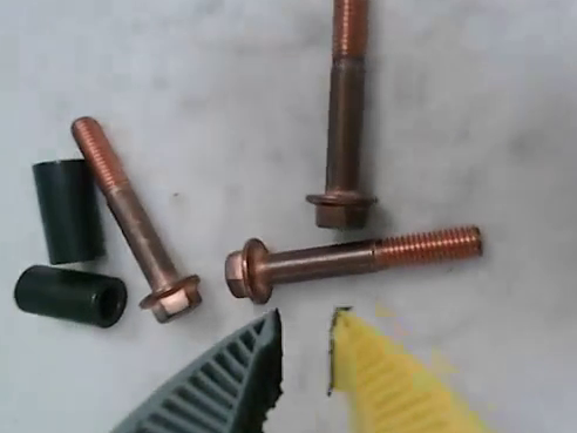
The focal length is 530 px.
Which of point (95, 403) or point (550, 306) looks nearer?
point (550, 306)

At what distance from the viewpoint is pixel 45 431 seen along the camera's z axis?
0.229m

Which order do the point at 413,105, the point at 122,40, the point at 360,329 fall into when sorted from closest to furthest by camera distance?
the point at 360,329
the point at 413,105
the point at 122,40

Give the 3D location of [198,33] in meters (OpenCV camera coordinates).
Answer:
(-0.028, -0.058, 0.175)

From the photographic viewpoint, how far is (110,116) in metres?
0.192

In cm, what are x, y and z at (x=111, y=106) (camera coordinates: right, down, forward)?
(-6.1, -3.8, 19.2)

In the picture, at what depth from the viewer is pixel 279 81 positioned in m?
0.165

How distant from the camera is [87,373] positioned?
21.4cm

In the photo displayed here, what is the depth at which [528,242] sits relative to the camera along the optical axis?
141mm

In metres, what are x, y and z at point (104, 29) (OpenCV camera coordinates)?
(-0.062, -0.063, 0.190)

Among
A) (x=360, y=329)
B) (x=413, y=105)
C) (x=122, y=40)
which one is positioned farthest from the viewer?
(x=122, y=40)

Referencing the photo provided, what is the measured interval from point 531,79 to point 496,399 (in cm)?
9.0

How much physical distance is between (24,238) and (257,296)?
0.111 metres

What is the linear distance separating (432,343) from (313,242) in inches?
1.87

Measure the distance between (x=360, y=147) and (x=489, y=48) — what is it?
0.141ft

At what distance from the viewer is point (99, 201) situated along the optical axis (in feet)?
0.631

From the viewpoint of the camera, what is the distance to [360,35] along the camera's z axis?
14.8 centimetres

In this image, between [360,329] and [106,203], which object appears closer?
[360,329]

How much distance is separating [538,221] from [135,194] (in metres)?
0.129

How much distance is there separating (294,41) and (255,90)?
0.063ft

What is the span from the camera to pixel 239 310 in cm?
18.0

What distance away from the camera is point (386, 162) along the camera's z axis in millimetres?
154

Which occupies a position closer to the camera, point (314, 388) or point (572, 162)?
point (572, 162)
